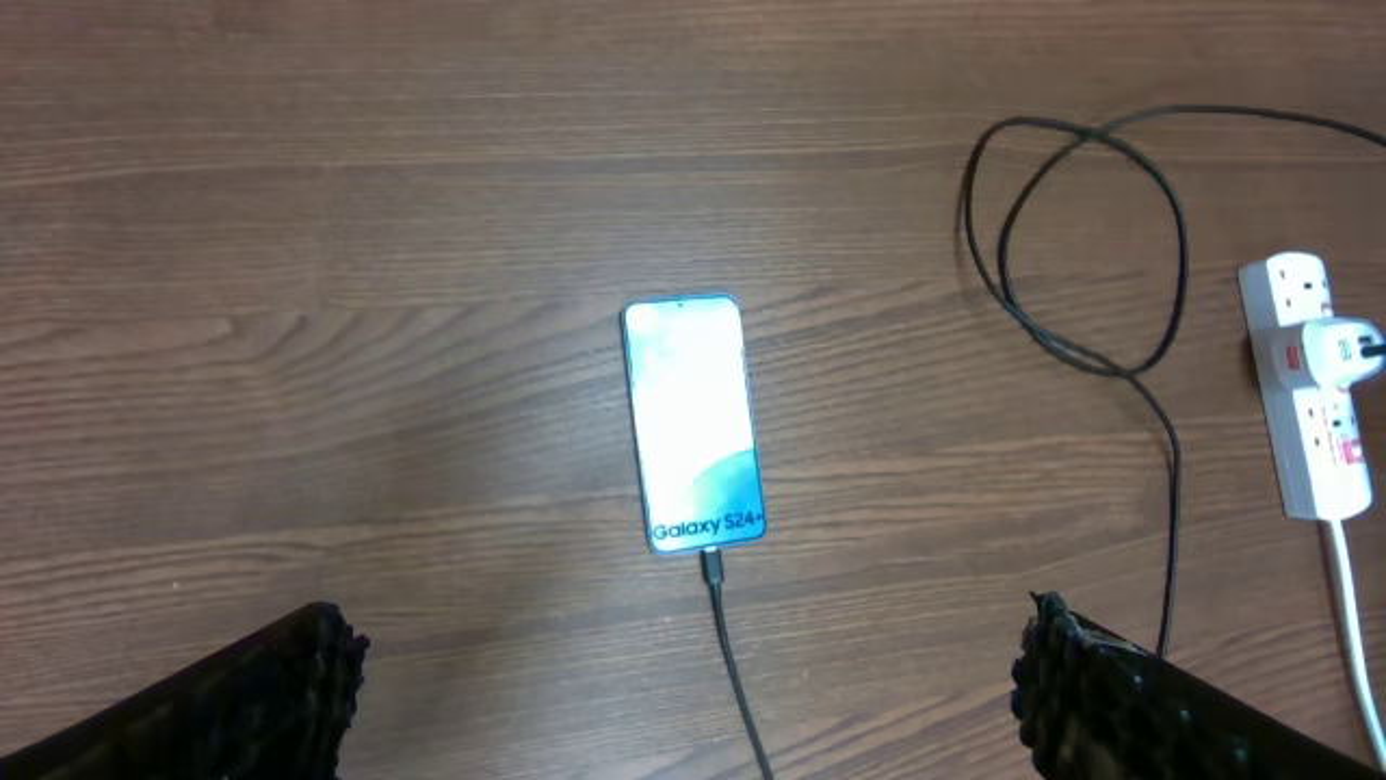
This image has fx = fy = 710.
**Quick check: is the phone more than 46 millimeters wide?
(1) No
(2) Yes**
(2) Yes

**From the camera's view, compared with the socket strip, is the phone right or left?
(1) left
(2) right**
(1) left

